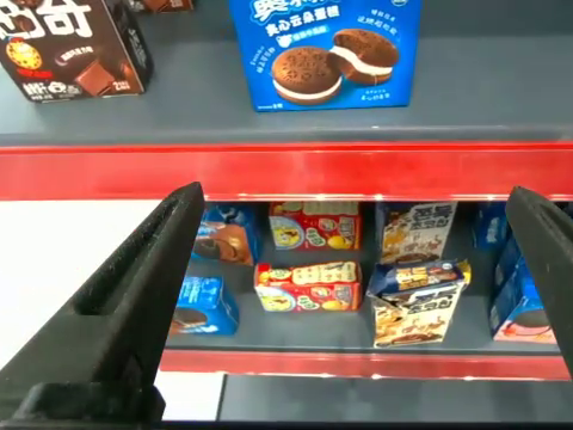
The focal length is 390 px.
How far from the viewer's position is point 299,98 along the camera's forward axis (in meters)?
0.270

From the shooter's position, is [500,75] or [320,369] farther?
[320,369]

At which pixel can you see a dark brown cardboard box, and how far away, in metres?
(62, 48), 0.291 metres

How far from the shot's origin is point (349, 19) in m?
0.224

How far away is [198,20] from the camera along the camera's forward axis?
38.4cm

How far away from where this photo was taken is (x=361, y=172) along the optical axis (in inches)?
10.25

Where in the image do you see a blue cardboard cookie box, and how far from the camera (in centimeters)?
(325,54), 24.2 centimeters

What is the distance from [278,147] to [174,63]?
0.144 meters

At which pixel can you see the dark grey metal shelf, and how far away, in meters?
[325, 167], 0.263 meters

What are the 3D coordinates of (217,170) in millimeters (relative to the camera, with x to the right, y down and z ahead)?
(-47, -31, 278)

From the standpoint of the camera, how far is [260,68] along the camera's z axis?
0.255 m

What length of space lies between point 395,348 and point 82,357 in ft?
1.826

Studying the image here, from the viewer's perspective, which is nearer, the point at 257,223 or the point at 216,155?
the point at 216,155

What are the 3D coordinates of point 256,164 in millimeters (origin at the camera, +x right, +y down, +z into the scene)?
(-20, -34, 270)

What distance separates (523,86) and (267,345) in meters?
0.482

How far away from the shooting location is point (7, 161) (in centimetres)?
29.5

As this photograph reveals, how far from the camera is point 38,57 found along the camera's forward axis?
0.296 meters

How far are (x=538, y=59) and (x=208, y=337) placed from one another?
0.554 meters

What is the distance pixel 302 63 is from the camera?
9.82 inches

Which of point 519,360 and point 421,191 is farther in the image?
point 519,360
